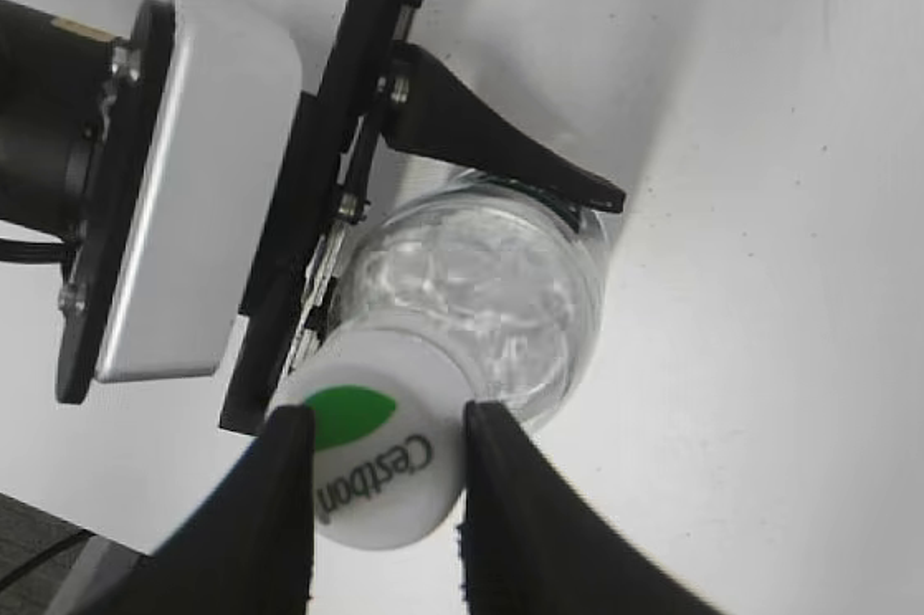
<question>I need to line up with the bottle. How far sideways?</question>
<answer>Right by 0.015 m.</answer>
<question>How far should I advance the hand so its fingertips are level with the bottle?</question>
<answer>0.040 m.</answer>
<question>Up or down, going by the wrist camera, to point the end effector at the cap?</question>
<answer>Up.</answer>
